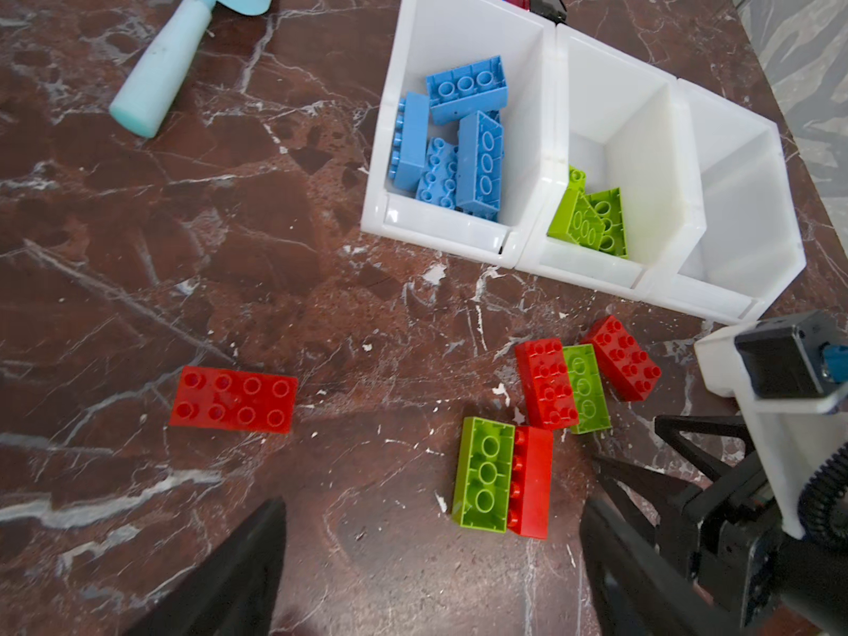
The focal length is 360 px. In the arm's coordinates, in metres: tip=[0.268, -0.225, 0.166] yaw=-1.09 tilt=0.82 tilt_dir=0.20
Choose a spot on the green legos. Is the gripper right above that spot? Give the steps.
Green legos: at (594, 223)
Where the gripper would land: (361, 473)
Error right in the image ≈ 0.183 m
Error up in the image ≈ 0.183 m
Image right, in the arm's axes = (cos(yaw), sin(yaw)) = (cos(-1.09), sin(-1.09)) = (0.462, -0.887)
Image up, in the arm's axes = (-sin(yaw), cos(yaw)) = (0.887, 0.462)
Move = error right · image right + error up · image up = 0.183 · (0.462, -0.887) + 0.183 · (0.887, 0.462) = (0.247, -0.078) m
Goal = tip + move = (0.268, -0.225) + (0.247, -0.078) = (0.515, -0.303) m
Length of the move = √(0.247² + (-0.078)²) = 0.259 m
Lined up (within 0.02 m)? 0.259 ≥ 0.02, so no
